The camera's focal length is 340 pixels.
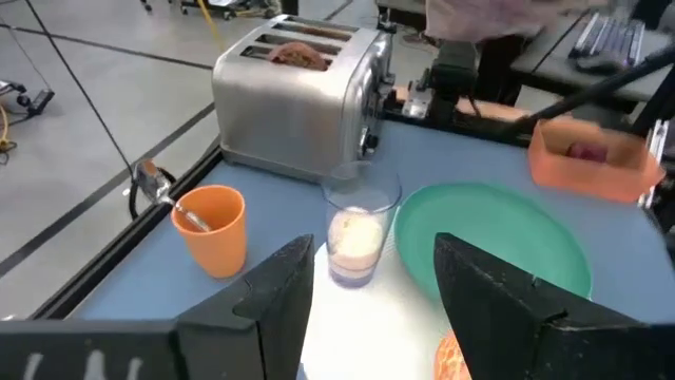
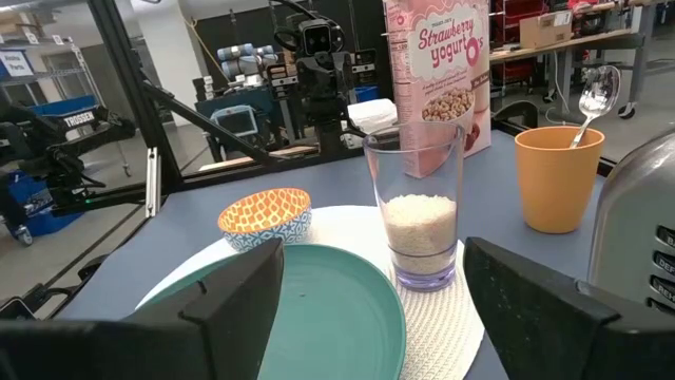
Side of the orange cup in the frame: right.
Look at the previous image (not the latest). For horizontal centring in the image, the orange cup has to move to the right.
